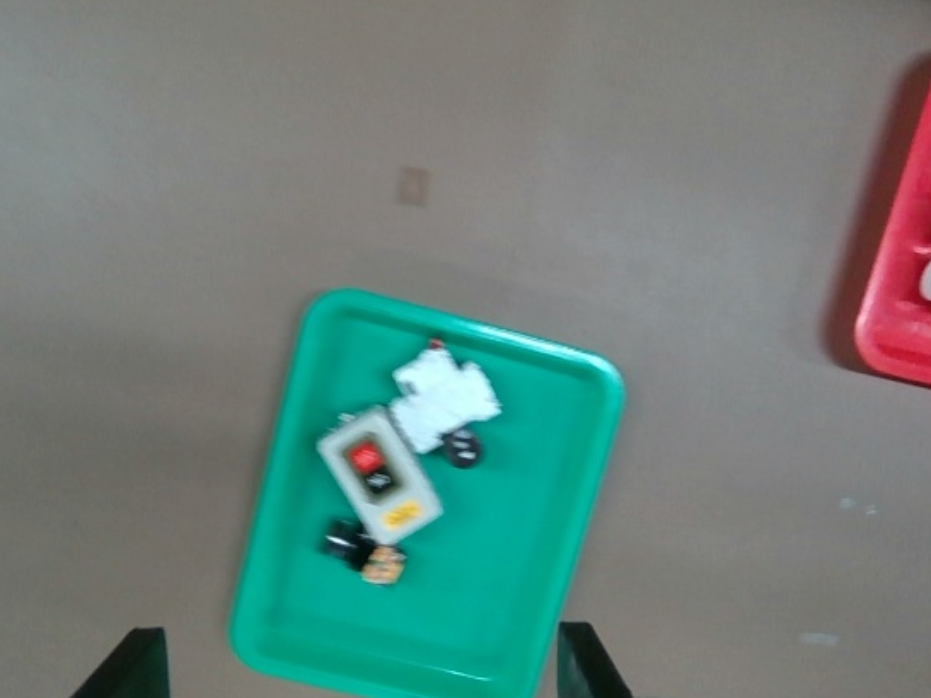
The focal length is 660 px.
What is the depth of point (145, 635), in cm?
14.4
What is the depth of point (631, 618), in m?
0.59
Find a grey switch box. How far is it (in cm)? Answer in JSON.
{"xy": [379, 473], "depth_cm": 50.9}
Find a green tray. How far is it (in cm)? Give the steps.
Pixel: (539, 552)
Edge pixels: (264, 470), (579, 548)
Apparent span = sqrt((579 - 264)^2 + (548 - 470)^2) = 325 px
Real span ≈ 26.8 cm
Depth = focal length * real span / apparent span = 660 * 26.8 / 325 = 54.4 cm
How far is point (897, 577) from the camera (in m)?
0.59
